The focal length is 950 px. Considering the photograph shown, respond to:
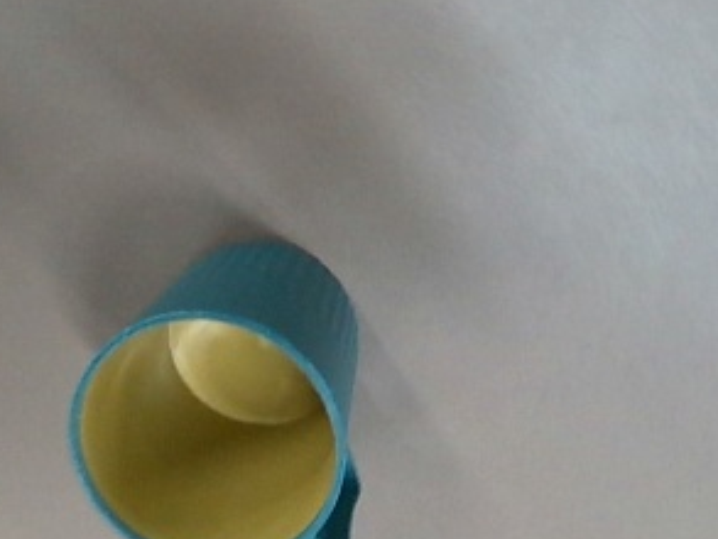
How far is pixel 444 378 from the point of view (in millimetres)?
355

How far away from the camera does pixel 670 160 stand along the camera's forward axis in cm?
32.7

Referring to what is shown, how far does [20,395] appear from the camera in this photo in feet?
1.22

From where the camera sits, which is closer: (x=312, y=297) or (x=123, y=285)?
(x=312, y=297)

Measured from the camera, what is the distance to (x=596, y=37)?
1.043 feet

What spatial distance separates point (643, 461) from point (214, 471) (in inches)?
6.20

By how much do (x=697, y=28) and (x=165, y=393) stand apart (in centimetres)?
22.2

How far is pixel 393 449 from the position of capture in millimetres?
365

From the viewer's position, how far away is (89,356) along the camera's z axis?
14.38 inches

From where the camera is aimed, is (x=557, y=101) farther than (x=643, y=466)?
No

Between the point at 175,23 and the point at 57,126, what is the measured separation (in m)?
0.06

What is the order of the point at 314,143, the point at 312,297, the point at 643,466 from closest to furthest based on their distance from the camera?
the point at 312,297
the point at 314,143
the point at 643,466

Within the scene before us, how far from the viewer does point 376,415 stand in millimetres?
361

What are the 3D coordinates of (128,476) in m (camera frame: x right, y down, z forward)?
(-0.073, 0.065, 0.297)

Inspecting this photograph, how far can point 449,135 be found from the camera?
1.085 feet

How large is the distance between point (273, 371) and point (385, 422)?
4.7 centimetres

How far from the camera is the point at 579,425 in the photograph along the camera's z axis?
1.165 feet

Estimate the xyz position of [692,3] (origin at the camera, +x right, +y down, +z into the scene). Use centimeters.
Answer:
(10.8, -8.7, 31.3)

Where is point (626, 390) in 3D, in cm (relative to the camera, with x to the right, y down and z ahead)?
(9.6, 4.4, 35.0)

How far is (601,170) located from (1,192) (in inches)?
8.61

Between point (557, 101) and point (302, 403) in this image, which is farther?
point (302, 403)

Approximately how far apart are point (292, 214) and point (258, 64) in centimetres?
5.5

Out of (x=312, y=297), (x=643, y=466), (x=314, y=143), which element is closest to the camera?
(x=312, y=297)
